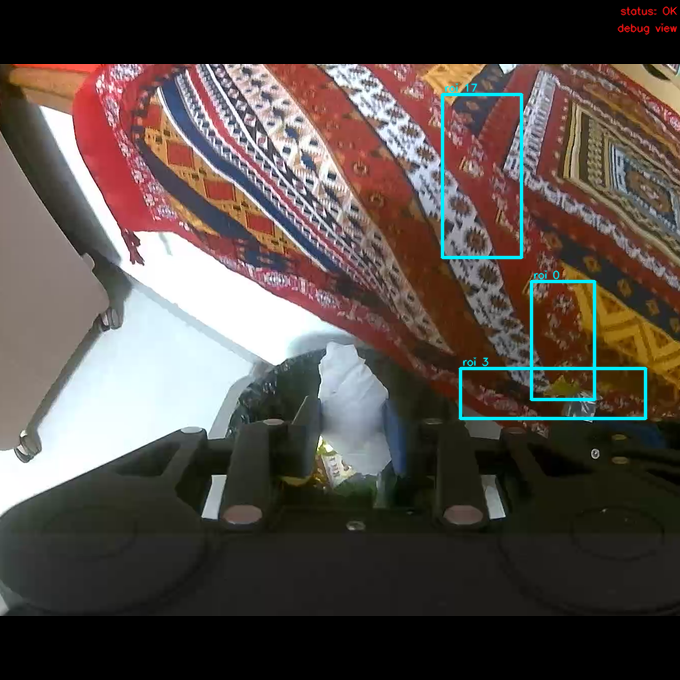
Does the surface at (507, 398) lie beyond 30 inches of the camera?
No

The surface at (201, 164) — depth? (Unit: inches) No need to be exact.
Estimated at 10 inches.

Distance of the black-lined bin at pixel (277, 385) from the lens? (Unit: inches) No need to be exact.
I'd say 17 inches.

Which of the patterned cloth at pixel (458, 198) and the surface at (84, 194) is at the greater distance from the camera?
The surface at (84, 194) is more distant.

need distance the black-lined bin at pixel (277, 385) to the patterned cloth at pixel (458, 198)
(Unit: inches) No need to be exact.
I'd say 12 inches.

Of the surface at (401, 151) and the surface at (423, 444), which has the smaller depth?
the surface at (423, 444)

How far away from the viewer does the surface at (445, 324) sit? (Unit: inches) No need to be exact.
11 inches from the camera.

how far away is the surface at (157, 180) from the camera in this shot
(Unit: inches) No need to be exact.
11 inches or so.

